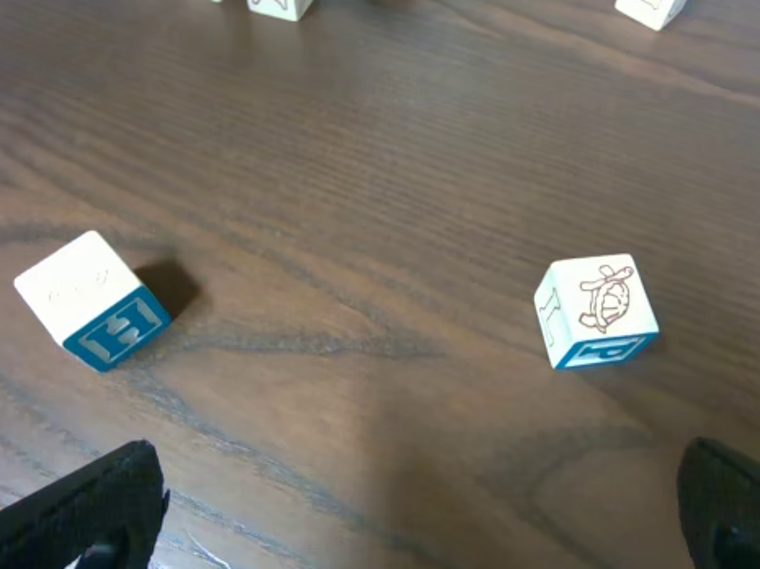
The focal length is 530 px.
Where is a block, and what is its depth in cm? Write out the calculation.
Position in the image: (95, 306)
Edges: (55, 252), (129, 352)
Span in the image = sqrt((129 - 55)^2 + (352 - 252)^2) = 124 px
Real span ≈ 4.1 cm
Distance from the camera = focal length * real span / span in the image = 530 * 4.1 / 124 = 17.5 cm
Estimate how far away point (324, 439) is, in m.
0.180
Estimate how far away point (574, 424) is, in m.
0.186
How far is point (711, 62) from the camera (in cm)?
27.7
